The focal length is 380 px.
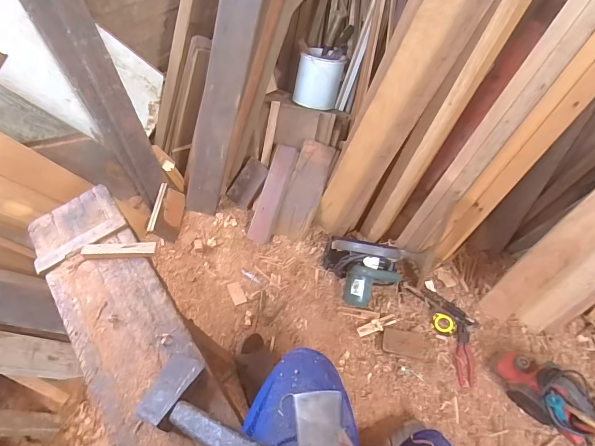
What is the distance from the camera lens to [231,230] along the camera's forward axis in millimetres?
1444

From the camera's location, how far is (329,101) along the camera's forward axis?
1.489 metres

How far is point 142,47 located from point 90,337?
1238 mm

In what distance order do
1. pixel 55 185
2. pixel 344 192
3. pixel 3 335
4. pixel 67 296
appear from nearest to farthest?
1. pixel 67 296
2. pixel 3 335
3. pixel 55 185
4. pixel 344 192

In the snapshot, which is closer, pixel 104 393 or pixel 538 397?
pixel 104 393

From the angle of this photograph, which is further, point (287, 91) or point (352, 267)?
point (287, 91)

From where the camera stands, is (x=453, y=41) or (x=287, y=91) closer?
(x=453, y=41)

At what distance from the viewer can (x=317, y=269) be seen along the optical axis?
1.394 m

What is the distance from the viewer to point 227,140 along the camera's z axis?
1305 millimetres

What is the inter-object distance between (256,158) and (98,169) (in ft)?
1.896

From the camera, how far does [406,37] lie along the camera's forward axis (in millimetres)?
997

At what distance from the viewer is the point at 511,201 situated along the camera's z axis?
1320mm

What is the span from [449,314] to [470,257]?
9.29 inches

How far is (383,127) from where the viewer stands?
3.692ft

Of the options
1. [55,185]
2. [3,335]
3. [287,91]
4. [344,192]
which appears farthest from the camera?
[287,91]

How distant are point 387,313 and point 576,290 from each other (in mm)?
532

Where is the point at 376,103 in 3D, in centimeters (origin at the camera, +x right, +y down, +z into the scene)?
(22.4, -34.7, 111.1)

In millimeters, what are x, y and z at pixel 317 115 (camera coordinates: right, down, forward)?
(68, -396, 1396)

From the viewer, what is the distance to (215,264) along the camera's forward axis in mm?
1368

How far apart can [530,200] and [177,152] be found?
1266mm

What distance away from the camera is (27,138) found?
44.16 inches

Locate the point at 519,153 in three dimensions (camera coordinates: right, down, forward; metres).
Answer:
(0.585, -0.184, 1.055)

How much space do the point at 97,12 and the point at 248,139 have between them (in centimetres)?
69.0
